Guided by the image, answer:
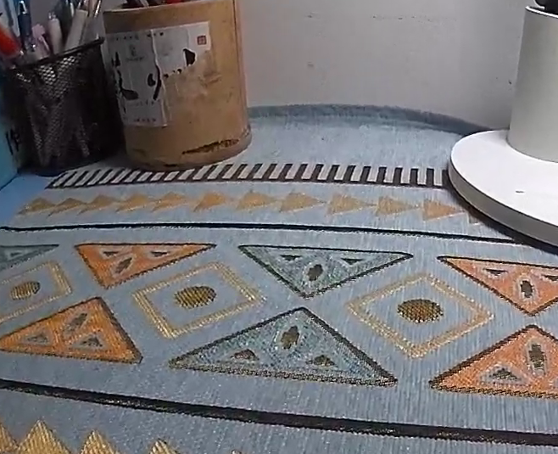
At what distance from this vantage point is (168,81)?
0.337 m

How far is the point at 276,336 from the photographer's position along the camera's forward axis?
20.7 centimetres

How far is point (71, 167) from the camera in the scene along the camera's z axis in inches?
16.02

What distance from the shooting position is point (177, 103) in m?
0.346

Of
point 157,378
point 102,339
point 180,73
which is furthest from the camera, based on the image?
point 180,73

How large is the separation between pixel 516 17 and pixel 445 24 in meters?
0.056

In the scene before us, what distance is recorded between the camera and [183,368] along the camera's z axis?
0.640 ft

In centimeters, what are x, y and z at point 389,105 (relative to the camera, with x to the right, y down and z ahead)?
(8.7, -10.1, 41.0)

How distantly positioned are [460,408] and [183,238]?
0.175 m

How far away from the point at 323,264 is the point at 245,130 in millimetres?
171

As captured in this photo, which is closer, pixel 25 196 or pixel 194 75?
pixel 194 75

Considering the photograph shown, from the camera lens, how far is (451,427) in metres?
0.159

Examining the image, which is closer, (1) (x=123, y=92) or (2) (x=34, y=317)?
(2) (x=34, y=317)

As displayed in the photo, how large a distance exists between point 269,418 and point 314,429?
0.054ft

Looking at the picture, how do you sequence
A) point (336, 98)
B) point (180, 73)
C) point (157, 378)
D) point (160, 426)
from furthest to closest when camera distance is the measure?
point (336, 98) > point (180, 73) > point (157, 378) > point (160, 426)

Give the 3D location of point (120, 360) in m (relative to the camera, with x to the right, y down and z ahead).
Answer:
(-0.066, 0.052, 0.202)

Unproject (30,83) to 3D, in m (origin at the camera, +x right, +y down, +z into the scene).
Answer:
(-0.198, -0.128, 0.382)

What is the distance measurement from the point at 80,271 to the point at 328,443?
6.76 inches

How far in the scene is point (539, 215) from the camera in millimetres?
252

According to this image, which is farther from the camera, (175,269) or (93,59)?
(93,59)

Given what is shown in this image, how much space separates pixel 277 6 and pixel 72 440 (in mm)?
345

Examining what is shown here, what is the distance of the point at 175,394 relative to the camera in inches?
7.21

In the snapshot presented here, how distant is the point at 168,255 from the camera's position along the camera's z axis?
26.9 cm
